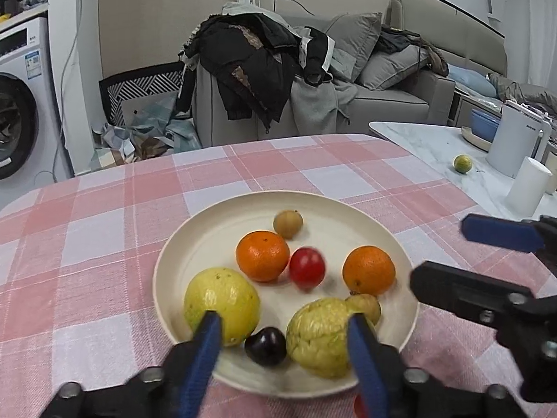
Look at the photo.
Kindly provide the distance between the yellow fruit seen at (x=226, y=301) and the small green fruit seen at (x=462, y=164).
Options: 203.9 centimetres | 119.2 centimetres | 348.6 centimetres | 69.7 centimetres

69.7 centimetres

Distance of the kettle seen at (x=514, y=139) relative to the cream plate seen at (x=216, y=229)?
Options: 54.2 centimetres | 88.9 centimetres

88.9 centimetres

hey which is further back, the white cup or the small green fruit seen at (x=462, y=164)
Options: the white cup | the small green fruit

the small green fruit

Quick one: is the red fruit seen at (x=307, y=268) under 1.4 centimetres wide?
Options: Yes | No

No

